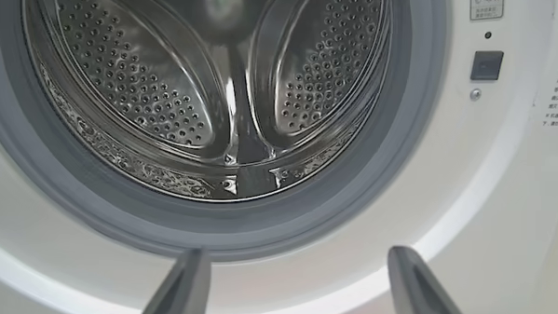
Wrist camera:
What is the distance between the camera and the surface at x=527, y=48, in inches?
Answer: 12.0 in
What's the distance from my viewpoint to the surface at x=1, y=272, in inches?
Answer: 13.2 in
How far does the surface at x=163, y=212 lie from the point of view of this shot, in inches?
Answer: 13.5 in
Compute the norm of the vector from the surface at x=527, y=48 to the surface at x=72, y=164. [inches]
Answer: 12.8 in
